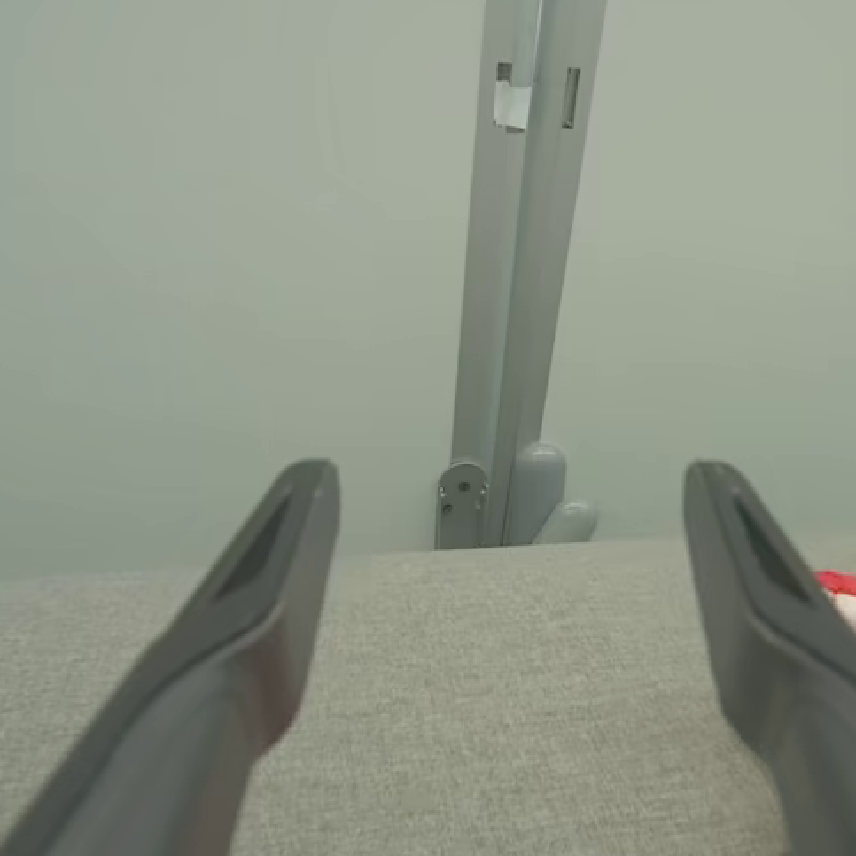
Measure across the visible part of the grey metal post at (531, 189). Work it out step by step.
True span ≈ 7.0 cm
Endpoints: (470, 184), (576, 194)
Span in pixels = √((576 − 470)² + (194 − 184)²) = 106 px
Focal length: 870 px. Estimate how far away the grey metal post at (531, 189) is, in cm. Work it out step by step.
Depth = focal length × true span / span in pixels = 870 × 7.0 / 106 = 57.5 cm
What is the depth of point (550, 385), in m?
0.617
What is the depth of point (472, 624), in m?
0.277
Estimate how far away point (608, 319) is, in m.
0.601
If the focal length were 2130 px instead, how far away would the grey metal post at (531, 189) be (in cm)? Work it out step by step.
Depth = focal length × true span / span in pixels = 2130 × 7.0 / 106 = 140.7 cm
